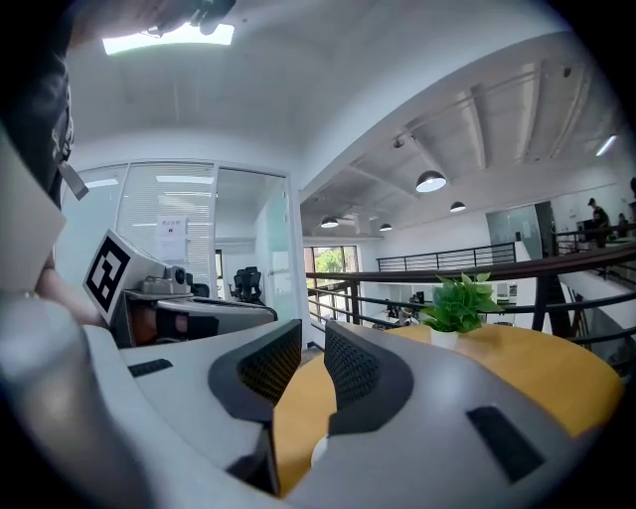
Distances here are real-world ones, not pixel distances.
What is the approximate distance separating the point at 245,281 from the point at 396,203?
6588mm

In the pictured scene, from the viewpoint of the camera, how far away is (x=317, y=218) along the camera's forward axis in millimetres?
5253

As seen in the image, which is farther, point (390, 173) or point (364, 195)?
point (364, 195)

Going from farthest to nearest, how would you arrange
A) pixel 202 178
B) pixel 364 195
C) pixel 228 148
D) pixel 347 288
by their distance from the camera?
pixel 347 288 > pixel 364 195 > pixel 228 148 > pixel 202 178

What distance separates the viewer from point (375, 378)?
0.209 feet

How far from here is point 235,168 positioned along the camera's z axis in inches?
63.69

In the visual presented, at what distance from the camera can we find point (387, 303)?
1066mm

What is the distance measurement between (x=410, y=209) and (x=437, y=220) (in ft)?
4.088

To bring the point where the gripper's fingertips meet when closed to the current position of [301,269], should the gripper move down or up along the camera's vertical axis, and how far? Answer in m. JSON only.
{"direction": "down", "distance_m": 0.210}

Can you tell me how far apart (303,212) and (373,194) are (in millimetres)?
2740

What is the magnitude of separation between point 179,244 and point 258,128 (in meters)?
1.917

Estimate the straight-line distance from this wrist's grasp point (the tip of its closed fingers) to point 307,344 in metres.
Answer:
2.106

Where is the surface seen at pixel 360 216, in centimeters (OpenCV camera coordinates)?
(148.1, -109.3, 470.8)

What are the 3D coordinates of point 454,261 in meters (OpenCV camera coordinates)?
(5.306, 0.467, 4.465)

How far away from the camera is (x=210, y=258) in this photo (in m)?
1.383

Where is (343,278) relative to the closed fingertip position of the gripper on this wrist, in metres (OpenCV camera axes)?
(0.298, 0.245, 1.391)

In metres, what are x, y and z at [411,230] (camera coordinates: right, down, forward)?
(4.281, -0.862, 5.909)

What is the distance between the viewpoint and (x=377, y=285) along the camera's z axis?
6.393 metres

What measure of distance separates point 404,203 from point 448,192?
193.6cm

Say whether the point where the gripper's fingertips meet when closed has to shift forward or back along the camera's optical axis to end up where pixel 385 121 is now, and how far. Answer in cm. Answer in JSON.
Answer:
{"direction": "forward", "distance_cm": 81.8}

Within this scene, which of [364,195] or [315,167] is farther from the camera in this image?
[364,195]

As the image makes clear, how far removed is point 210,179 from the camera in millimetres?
1453

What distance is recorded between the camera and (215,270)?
1.395 m

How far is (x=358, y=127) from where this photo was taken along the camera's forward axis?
3.681ft

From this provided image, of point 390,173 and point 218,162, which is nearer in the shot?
point 218,162

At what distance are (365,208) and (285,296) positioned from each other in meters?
5.054

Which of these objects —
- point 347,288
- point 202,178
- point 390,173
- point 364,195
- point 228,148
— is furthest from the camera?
point 347,288
